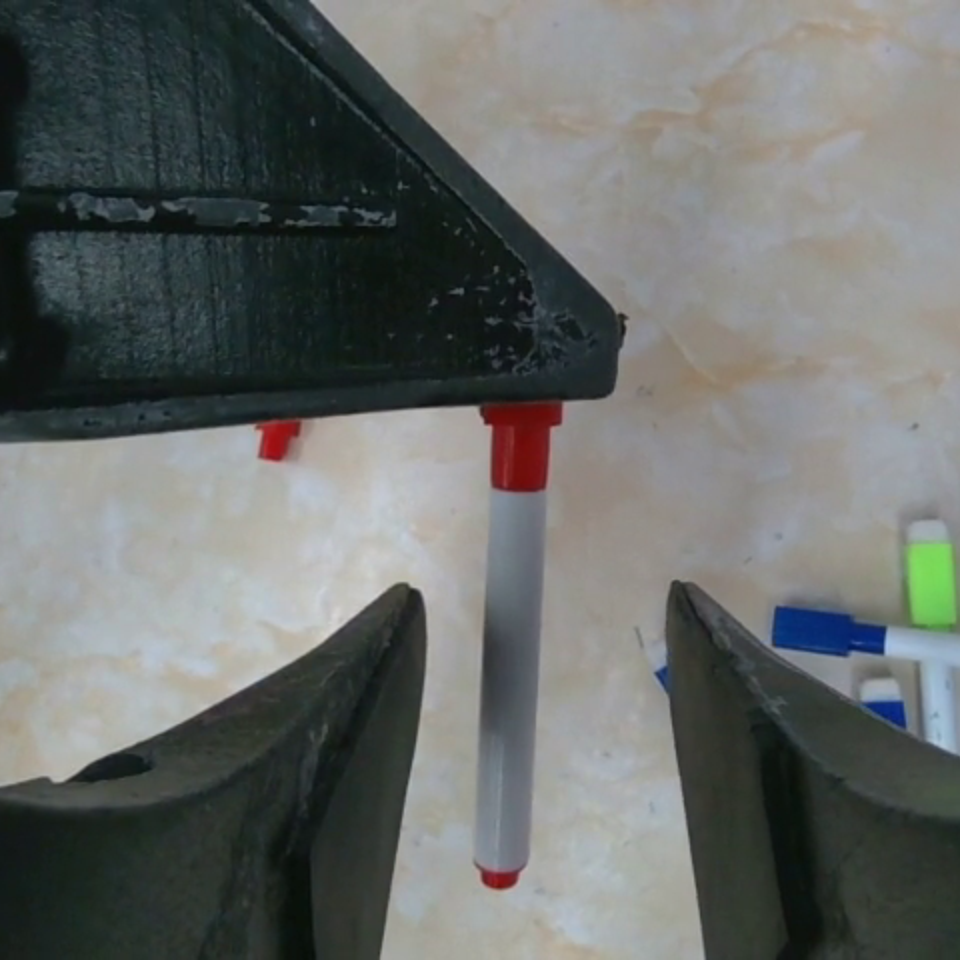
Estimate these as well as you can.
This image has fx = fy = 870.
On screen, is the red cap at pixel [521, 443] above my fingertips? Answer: yes
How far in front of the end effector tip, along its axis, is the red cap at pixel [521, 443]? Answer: 0.8 centimeters
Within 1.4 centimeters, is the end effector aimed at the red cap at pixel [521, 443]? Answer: no
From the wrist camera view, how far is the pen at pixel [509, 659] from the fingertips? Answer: 1.5 centimeters
